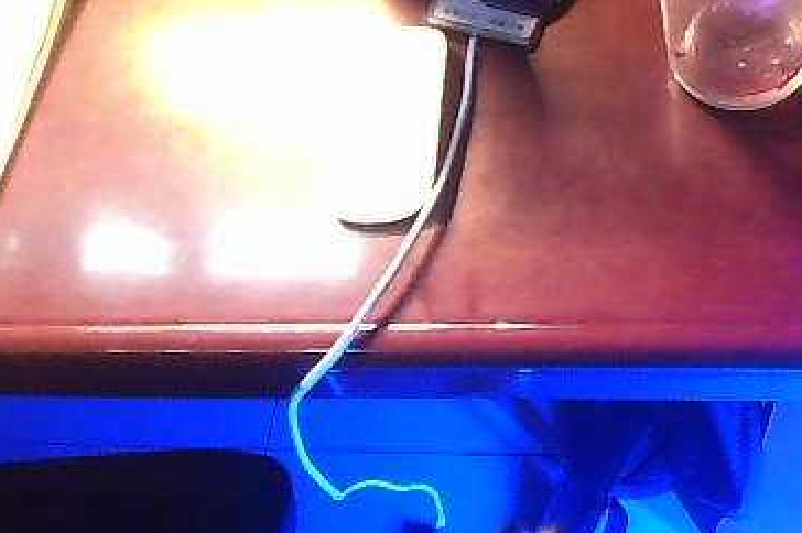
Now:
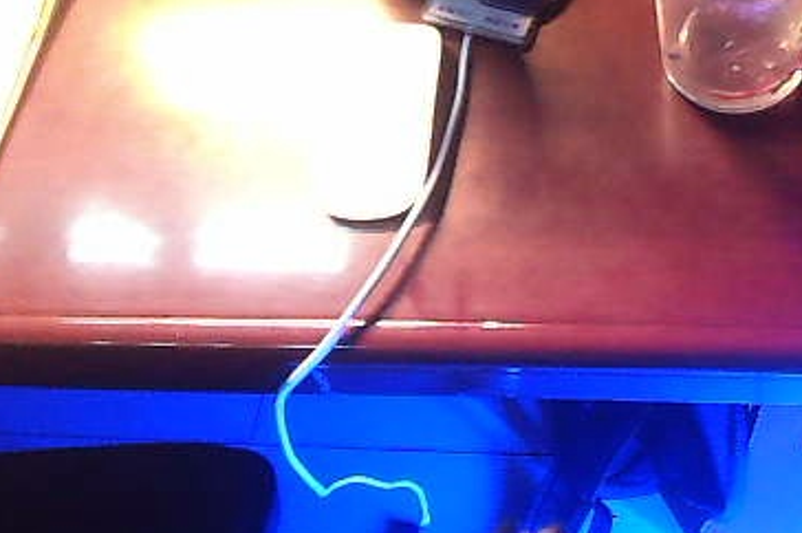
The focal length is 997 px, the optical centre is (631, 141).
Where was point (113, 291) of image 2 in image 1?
[125, 299]
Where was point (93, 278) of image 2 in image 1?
[106, 286]
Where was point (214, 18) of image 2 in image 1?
[221, 25]
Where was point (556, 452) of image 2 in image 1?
[570, 452]
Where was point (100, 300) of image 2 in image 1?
[112, 308]
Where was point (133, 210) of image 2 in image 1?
[143, 218]
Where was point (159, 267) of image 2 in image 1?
[172, 274]
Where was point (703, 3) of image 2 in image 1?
[708, 0]
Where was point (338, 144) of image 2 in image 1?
[346, 148]
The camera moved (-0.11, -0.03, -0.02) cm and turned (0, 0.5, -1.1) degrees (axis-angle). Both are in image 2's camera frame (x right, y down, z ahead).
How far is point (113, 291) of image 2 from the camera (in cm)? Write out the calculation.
Same point in image 1: (125, 299)
Lens distortion: small
With the camera's turn undone = (125, 299) rotated by (0, -0.5, 1.1) degrees = (111, 290)
Shift in x = 111 − 113 = -2 px, too small to triangulate
Depth ≈ 46.7 cm
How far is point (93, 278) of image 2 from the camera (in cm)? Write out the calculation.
Same point in image 1: (106, 286)
Lens distortion: small
With the camera's turn undone = (106, 286) rotated by (0, -0.5, 1.1) degrees = (92, 276)
Shift in y = 276 − 278 = -2 px, too small to triangulate
Depth ≈ 47.0 cm
